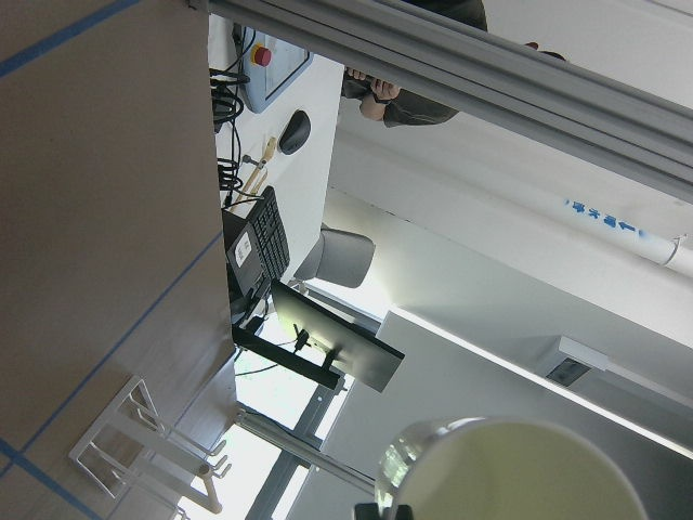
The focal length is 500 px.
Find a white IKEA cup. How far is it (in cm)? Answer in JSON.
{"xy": [480, 468], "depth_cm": 21.9}
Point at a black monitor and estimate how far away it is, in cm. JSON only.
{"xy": [357, 352], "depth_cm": 112.6}
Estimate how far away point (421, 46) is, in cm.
42.0
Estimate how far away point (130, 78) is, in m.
0.466
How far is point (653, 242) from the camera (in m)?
2.306
